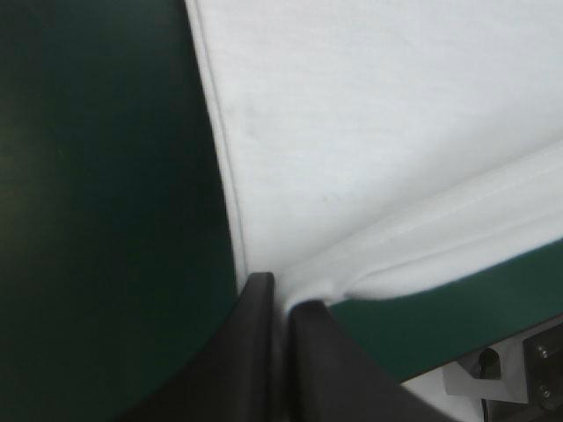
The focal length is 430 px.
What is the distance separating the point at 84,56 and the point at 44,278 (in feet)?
0.275

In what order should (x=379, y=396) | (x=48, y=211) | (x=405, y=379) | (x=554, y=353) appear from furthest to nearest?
(x=554, y=353)
(x=405, y=379)
(x=48, y=211)
(x=379, y=396)

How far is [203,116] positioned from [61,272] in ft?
0.265

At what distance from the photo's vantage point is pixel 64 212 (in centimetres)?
16.1

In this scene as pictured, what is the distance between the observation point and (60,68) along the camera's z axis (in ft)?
0.488

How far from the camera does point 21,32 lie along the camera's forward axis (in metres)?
0.143

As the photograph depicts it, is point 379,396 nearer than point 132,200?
Yes

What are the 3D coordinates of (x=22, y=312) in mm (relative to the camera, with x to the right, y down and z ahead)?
(-98, 47, 168)

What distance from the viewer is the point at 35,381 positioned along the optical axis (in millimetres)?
177

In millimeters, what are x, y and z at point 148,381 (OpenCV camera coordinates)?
(-56, 83, 189)

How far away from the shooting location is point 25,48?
0.145 meters

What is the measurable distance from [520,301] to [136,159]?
0.659 ft

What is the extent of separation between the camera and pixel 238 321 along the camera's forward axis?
0.292 ft

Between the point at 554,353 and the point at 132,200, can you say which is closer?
the point at 132,200

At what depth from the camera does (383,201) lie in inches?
7.46

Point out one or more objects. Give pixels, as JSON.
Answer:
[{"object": "T-shirt", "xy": [369, 159]}]

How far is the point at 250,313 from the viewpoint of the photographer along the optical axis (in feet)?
0.302

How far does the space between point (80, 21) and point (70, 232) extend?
7.5 centimetres
